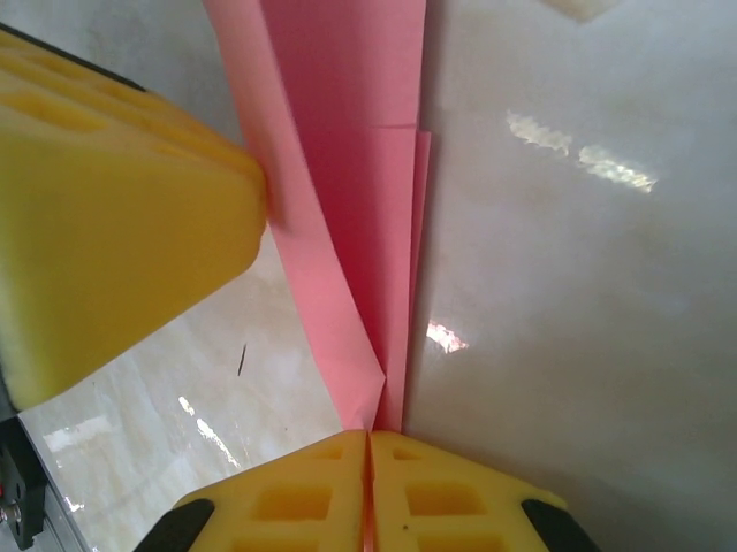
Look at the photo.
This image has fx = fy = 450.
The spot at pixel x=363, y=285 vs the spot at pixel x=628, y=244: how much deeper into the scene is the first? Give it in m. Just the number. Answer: 0.025
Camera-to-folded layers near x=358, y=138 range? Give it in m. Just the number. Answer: 0.080
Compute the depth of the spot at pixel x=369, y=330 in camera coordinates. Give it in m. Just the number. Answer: 0.087
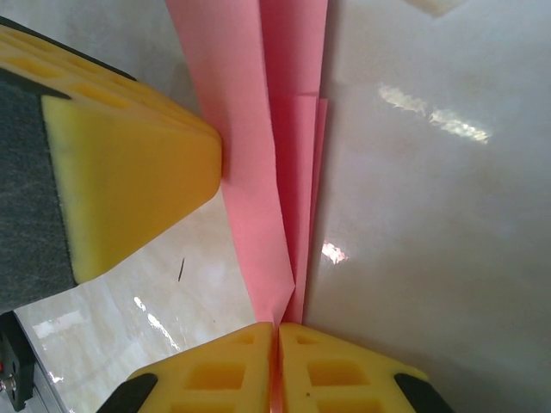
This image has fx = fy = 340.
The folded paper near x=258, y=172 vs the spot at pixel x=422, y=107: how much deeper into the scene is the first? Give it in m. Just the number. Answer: 0.021
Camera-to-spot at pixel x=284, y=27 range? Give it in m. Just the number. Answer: 0.074
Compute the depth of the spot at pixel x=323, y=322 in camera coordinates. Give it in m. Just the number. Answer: 0.083
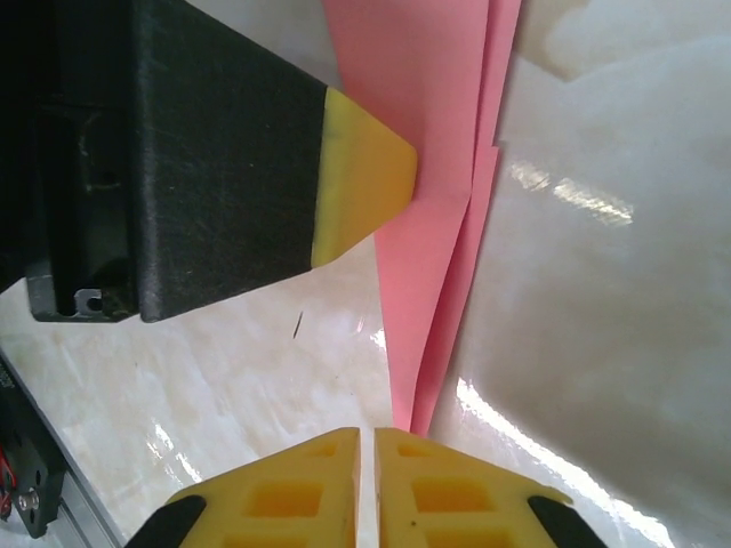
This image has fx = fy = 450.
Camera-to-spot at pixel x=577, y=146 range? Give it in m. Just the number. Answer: 0.096
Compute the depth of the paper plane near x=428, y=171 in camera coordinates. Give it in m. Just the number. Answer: 0.116
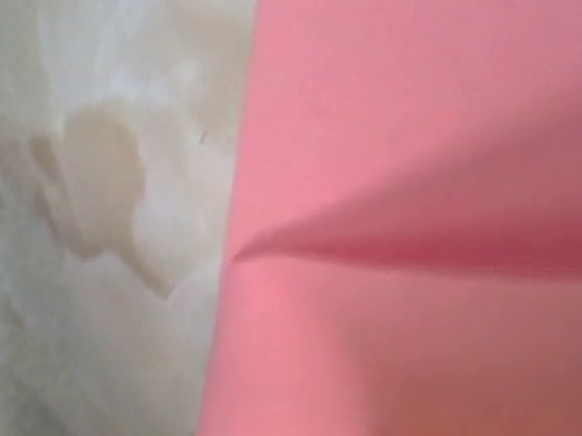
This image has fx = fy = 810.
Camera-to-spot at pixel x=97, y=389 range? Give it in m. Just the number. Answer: 0.148
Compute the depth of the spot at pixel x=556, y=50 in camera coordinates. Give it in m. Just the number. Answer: 0.063
